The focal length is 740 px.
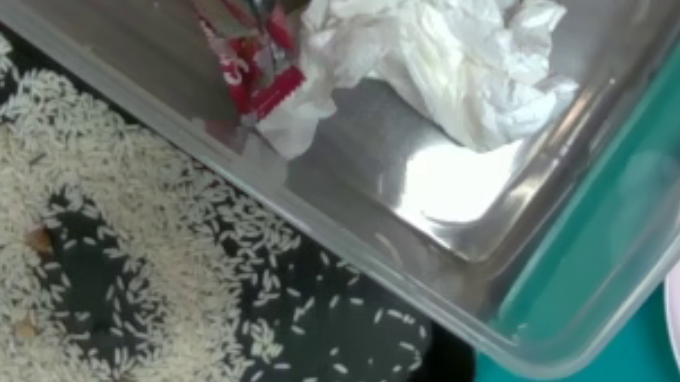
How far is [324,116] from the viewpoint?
0.281 m

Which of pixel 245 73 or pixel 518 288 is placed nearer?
pixel 245 73

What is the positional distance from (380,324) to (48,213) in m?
0.150

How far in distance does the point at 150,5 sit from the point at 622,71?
7.84 inches

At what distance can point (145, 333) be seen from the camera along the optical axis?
318 mm

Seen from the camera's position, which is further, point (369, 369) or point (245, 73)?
point (369, 369)

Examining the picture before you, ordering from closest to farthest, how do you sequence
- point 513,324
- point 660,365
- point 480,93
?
point 480,93 → point 513,324 → point 660,365

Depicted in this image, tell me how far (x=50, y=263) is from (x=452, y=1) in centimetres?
19.9

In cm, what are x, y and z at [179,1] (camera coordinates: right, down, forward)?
(-6.6, -7.8, 29.9)

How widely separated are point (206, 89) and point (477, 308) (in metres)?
0.145

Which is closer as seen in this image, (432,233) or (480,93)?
(480,93)

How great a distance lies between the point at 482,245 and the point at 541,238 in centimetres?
2.5

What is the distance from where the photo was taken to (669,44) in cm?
30.3

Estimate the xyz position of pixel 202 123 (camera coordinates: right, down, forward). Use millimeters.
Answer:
(-51, -25, 274)

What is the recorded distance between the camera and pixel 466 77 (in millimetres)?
272

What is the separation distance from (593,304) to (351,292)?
116 millimetres

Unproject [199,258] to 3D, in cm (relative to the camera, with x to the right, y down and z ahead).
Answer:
(-6.0, 2.9, 31.5)

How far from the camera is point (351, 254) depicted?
0.219 meters

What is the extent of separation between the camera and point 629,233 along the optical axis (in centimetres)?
25.7

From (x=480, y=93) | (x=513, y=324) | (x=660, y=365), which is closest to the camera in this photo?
(x=480, y=93)

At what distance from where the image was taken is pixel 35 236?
1.025ft

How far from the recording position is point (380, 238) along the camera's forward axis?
0.294m

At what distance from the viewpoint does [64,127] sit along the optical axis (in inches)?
12.11
